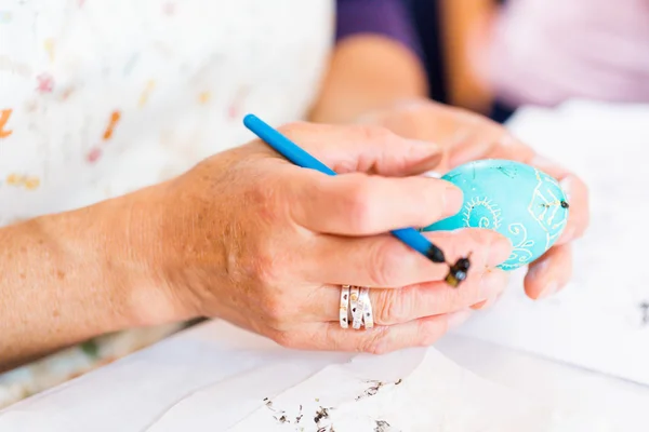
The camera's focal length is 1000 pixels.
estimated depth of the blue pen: 0.425 metres
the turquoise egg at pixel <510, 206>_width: 0.045 metres
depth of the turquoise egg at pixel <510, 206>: 0.427 metres
